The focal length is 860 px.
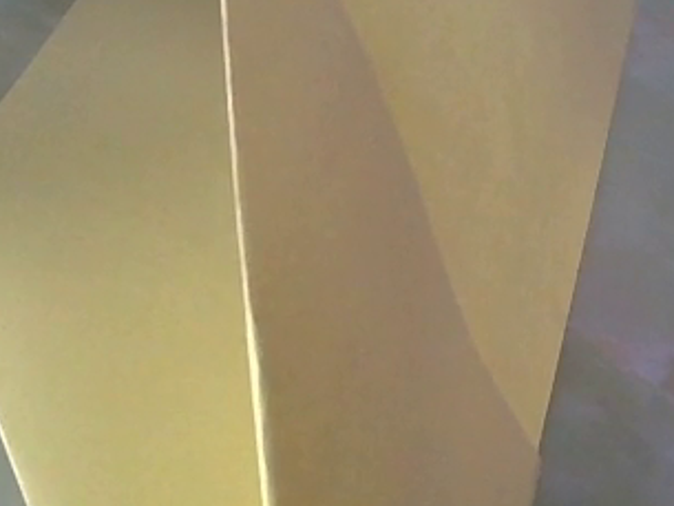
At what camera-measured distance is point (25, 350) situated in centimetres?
12.1

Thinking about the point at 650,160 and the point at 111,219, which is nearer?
the point at 111,219

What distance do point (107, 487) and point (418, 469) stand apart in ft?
0.14

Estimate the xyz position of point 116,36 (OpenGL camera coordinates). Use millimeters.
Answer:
(-38, 37, -152)

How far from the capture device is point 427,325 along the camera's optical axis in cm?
11.3

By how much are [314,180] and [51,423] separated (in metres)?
0.05

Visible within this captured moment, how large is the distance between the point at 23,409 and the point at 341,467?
52 millimetres

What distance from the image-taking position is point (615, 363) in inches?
5.53

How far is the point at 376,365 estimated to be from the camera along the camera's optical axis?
0.10 m

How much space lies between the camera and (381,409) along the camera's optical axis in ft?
0.32

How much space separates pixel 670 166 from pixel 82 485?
0.393ft

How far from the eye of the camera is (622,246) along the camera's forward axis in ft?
0.50

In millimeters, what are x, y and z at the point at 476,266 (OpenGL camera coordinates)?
(21, -2, -130)

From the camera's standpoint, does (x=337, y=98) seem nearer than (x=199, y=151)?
Yes

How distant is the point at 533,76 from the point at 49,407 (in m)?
0.10

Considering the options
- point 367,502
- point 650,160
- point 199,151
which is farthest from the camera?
point 650,160

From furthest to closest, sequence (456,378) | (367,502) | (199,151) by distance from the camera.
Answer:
1. (199,151)
2. (456,378)
3. (367,502)

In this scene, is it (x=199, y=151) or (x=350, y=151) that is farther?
(x=199, y=151)

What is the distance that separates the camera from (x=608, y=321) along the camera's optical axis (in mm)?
144

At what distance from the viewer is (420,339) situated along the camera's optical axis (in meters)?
0.11

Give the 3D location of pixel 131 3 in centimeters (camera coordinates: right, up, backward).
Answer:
(-3.6, 4.4, -15.7)

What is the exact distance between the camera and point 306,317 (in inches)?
3.68
